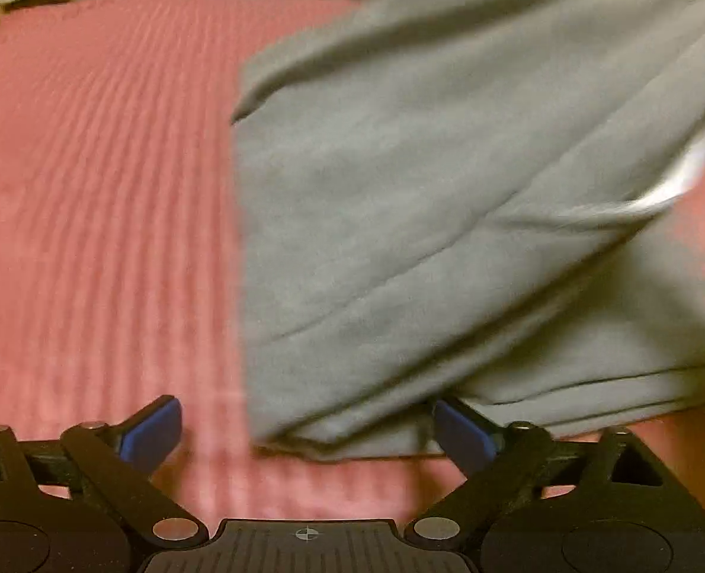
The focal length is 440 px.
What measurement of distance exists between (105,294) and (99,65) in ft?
0.85

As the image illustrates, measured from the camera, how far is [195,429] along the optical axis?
17.2 centimetres

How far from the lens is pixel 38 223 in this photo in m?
0.22

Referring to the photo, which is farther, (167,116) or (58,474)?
(167,116)

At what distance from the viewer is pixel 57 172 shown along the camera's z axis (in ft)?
0.79

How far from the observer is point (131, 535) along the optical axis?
5.8 cm

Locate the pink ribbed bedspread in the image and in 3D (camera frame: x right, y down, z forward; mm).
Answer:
[38,228], at (-185, -36, 216)

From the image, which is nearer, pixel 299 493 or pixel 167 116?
pixel 299 493

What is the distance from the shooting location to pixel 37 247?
0.686 ft

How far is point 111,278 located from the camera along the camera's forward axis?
20.6 cm

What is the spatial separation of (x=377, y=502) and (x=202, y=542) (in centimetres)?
12.4

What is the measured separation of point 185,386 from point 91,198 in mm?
140

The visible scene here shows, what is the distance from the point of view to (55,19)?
37.2 cm

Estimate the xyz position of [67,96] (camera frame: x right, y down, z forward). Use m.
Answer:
(-0.231, -0.161, 0.291)

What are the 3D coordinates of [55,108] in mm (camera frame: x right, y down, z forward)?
(-233, -146, 279)

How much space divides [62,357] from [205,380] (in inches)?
2.92

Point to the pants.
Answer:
(452, 210)

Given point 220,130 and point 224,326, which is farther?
point 220,130

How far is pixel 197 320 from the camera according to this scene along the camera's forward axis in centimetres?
20.1
